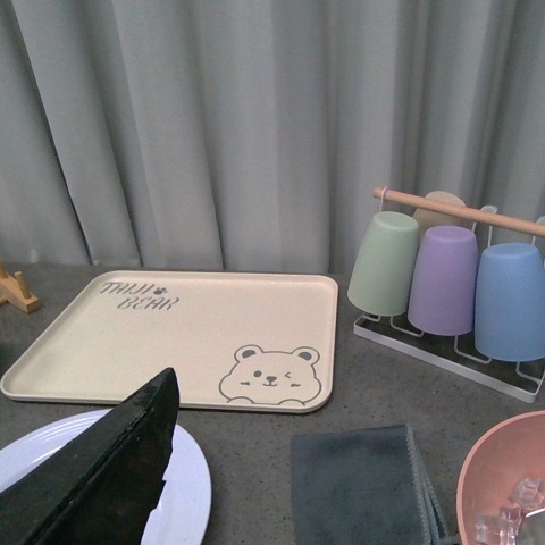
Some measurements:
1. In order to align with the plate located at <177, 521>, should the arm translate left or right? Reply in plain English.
To grasp the plate located at <177, 521>, the jaws have to slide left.
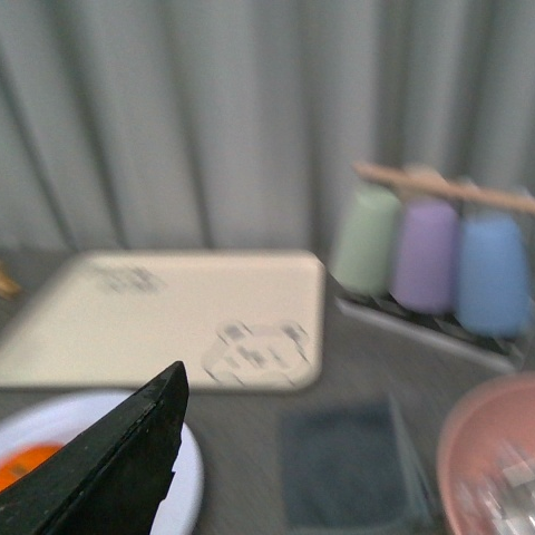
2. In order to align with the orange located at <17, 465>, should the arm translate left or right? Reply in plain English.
To grasp the orange located at <17, 465>, the jaws have to slide left.
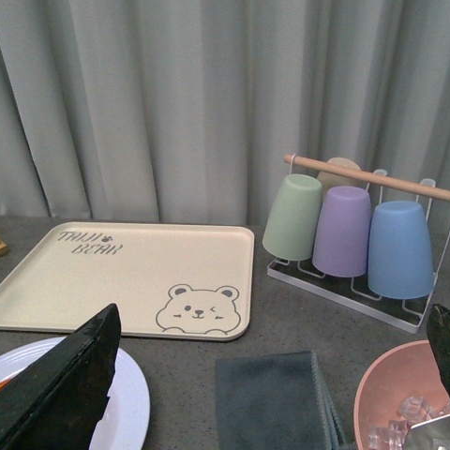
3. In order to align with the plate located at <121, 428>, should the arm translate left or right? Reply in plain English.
To grasp the plate located at <121, 428>, the jaws have to slide left.
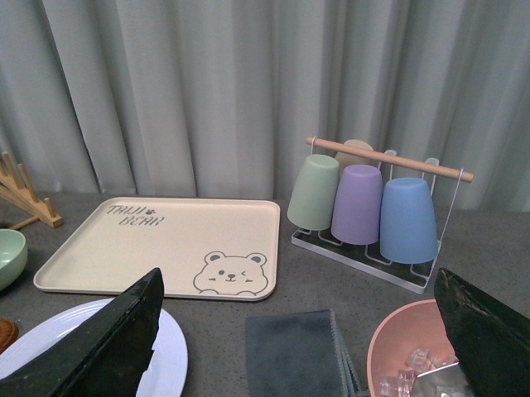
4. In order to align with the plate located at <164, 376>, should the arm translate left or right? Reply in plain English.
To grasp the plate located at <164, 376>, the jaws have to slide left.
